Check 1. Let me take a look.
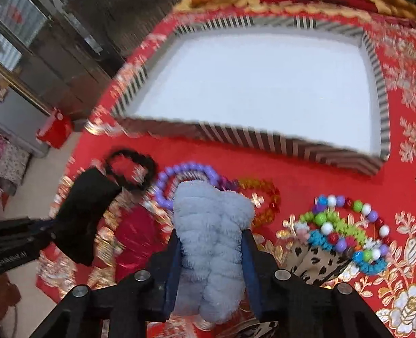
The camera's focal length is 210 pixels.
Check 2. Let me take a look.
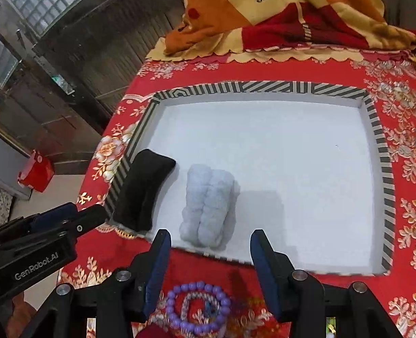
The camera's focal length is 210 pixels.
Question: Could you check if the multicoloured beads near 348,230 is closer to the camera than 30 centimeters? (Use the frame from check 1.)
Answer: yep

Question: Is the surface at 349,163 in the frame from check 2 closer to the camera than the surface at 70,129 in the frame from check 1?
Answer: yep

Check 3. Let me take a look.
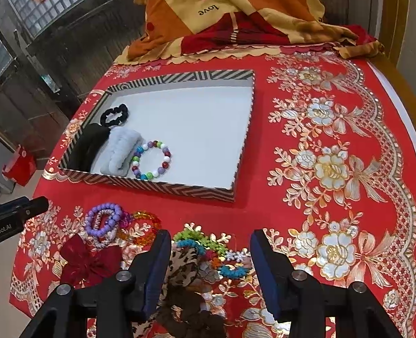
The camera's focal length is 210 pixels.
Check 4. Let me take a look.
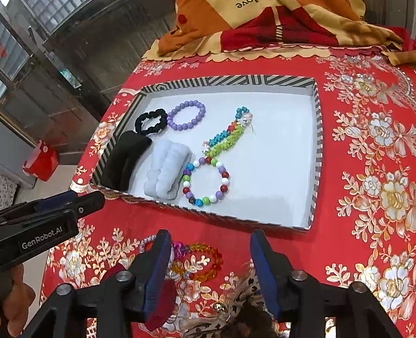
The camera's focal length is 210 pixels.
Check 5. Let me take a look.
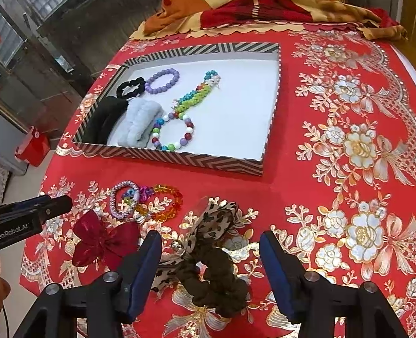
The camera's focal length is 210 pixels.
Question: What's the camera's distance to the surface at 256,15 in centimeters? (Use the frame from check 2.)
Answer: 37.4

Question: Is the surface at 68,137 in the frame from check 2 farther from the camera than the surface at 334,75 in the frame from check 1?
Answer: yep

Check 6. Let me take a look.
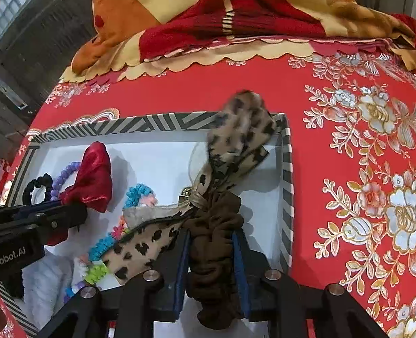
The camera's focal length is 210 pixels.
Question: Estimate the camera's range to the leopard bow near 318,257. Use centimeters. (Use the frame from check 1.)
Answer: 13.0

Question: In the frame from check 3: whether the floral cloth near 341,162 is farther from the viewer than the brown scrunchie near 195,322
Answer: yep

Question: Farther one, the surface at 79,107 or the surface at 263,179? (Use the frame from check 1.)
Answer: surface at 79,107

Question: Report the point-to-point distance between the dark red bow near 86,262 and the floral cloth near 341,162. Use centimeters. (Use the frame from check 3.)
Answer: 37.0

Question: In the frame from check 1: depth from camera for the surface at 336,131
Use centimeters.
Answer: 18.2

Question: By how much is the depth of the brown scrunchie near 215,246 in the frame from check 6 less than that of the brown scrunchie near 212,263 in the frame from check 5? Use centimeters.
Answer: 7.6

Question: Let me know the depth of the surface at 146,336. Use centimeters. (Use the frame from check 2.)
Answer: 16.6

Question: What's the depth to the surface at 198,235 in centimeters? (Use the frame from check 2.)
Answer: 19.7

